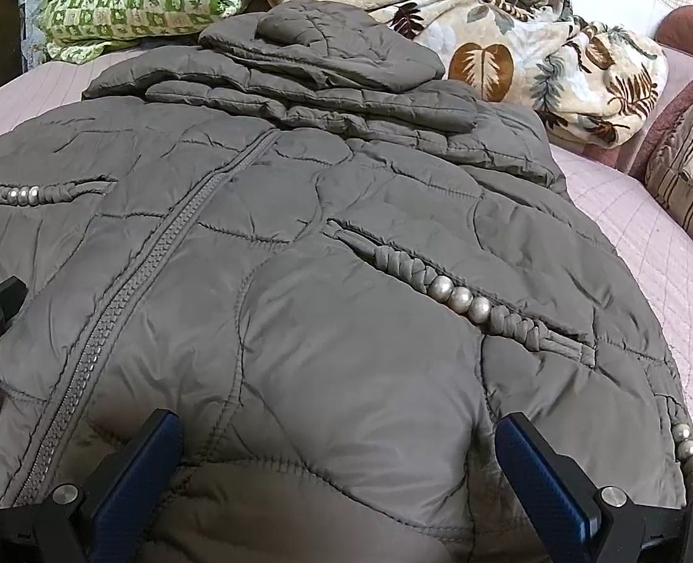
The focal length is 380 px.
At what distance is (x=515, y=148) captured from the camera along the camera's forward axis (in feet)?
0.965

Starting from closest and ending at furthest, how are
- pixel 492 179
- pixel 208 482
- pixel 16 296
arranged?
pixel 208 482, pixel 16 296, pixel 492 179

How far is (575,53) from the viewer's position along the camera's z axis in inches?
20.75

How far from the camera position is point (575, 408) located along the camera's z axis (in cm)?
11.4

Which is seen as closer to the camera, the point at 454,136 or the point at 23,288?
the point at 23,288

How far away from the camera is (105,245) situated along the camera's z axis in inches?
5.72

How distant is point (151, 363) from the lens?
11.1 cm

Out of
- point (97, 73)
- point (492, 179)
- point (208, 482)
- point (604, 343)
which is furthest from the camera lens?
point (97, 73)

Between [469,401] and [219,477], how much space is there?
3.27 inches

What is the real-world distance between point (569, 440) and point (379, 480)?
0.219ft

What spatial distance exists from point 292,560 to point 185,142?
0.825 ft

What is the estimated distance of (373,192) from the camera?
21.7cm

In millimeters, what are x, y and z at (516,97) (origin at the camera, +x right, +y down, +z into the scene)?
(283, -312, 537)

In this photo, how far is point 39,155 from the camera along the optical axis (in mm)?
195

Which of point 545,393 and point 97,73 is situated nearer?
point 545,393

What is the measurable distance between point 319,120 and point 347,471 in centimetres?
27.8

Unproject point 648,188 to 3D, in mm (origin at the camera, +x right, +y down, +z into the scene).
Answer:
(614, -201, 577)

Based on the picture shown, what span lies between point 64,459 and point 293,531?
0.074 meters

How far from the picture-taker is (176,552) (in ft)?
0.234

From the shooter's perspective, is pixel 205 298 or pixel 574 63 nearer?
pixel 205 298

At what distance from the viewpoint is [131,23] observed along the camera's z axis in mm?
518

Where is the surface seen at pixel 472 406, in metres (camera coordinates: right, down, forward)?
(0.043, 0.041, 0.118)

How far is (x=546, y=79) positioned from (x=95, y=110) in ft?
2.111
